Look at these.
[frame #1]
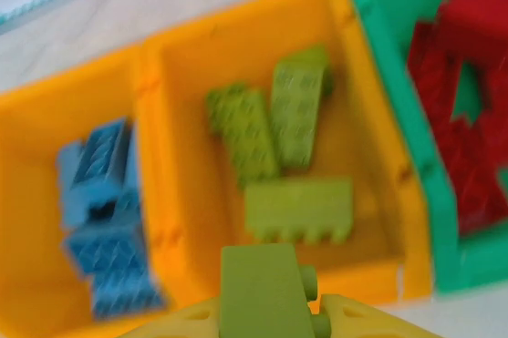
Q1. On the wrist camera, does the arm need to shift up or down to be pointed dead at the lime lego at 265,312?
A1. Up.

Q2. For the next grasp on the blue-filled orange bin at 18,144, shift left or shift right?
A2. Left.

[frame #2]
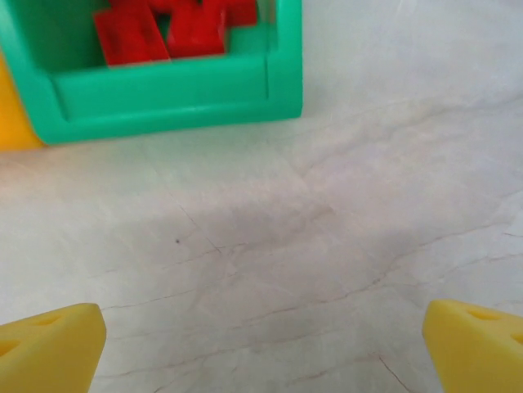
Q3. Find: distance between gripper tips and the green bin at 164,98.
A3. 4.0 in.

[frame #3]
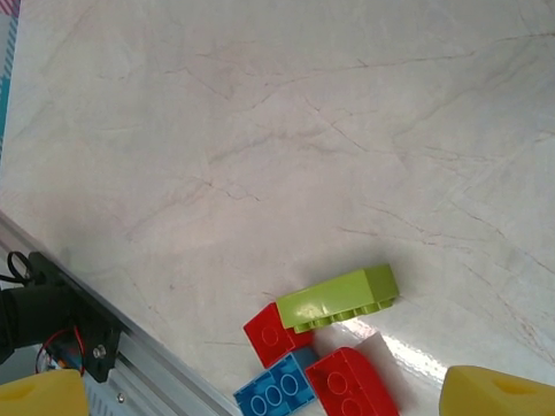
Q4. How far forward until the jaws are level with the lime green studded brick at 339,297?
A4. 5.3 in.

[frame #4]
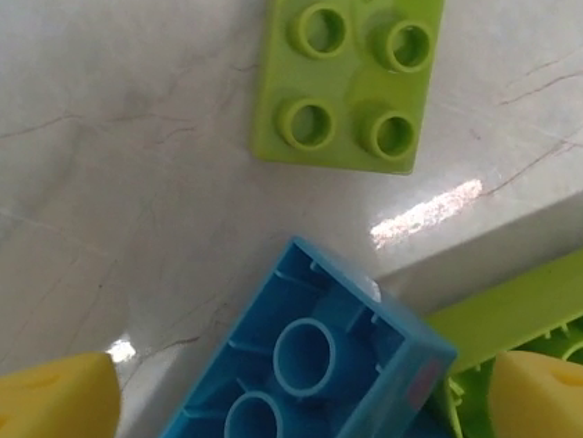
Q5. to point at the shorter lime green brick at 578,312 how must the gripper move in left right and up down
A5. 2.1 in to the right, then 0.0 in up.

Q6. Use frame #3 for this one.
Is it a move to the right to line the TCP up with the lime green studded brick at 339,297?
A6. Yep.

